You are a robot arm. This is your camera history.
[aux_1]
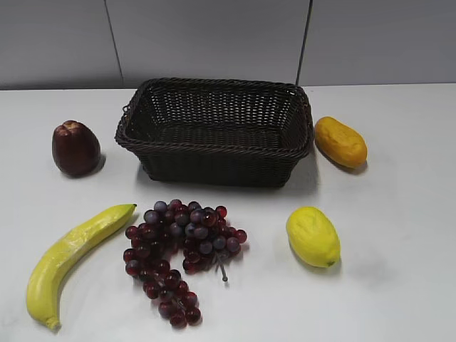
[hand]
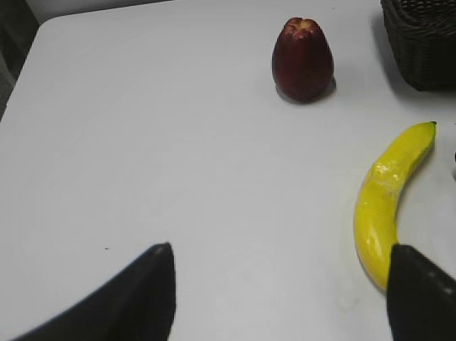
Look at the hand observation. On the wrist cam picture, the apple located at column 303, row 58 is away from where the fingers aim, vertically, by 2.2 cm up.
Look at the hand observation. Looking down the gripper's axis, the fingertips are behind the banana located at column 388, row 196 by 21.9 cm.
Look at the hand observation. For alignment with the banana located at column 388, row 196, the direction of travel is right.
